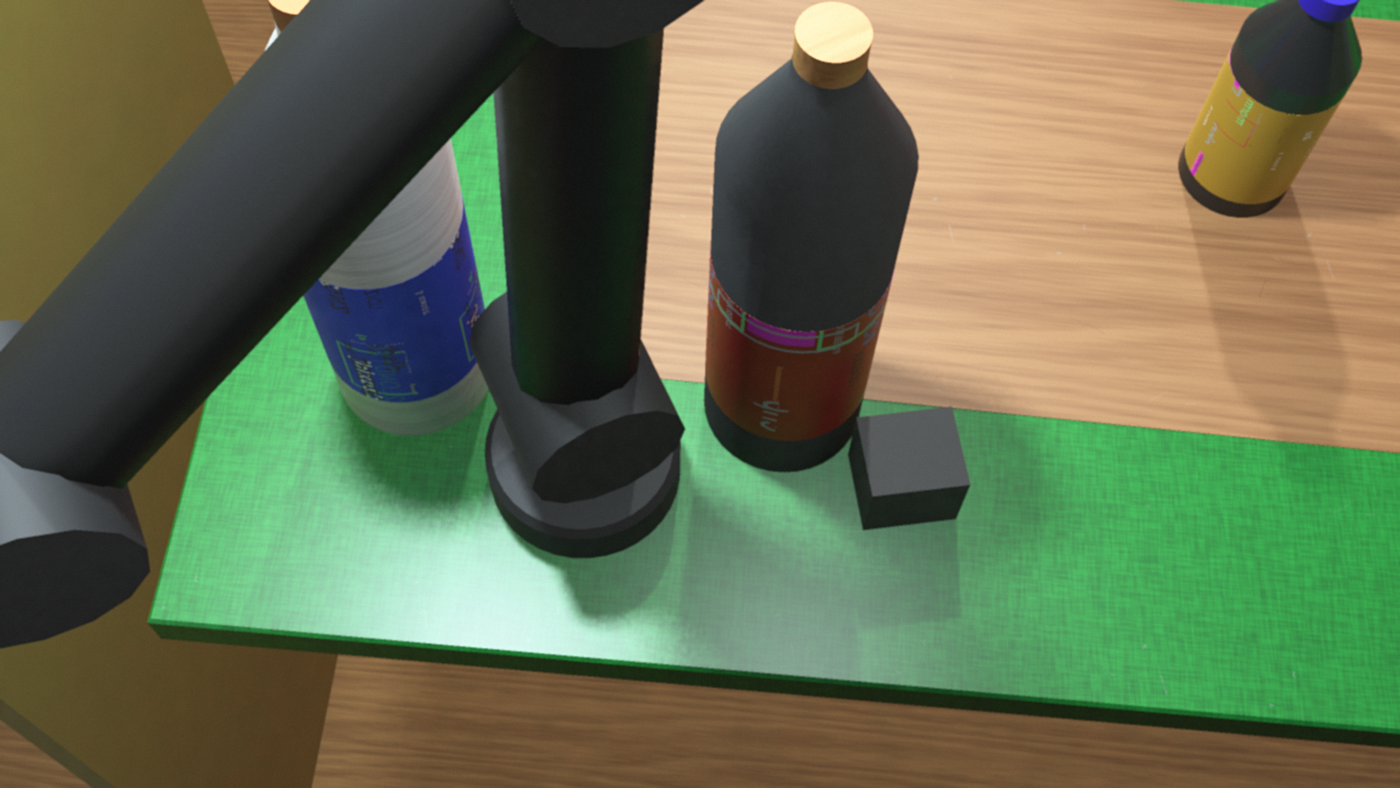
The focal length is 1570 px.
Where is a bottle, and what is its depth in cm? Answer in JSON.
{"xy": [804, 246], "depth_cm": 66.0}
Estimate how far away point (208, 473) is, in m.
0.855
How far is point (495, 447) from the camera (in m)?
0.826
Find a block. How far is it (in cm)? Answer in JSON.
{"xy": [908, 468], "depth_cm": 81.3}
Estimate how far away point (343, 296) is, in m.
0.738
